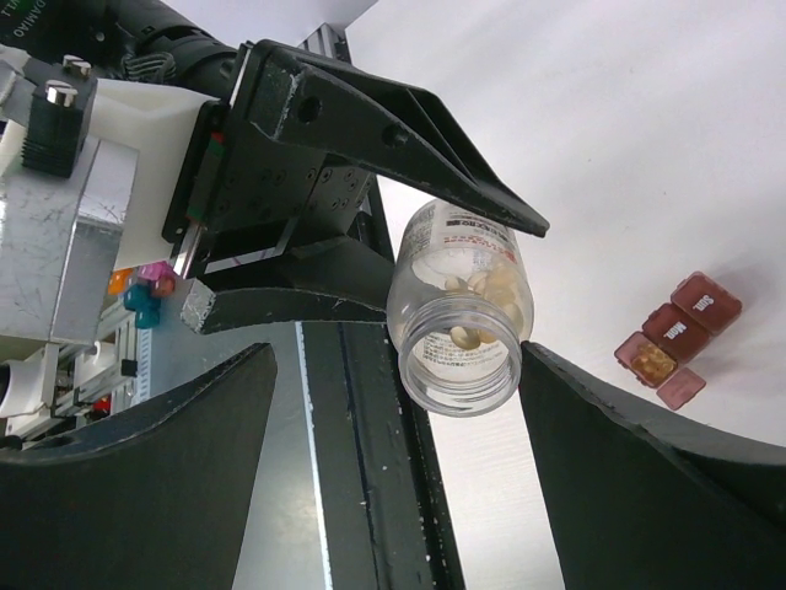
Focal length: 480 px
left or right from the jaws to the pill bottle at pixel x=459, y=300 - right
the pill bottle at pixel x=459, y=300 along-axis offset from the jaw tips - 16 mm
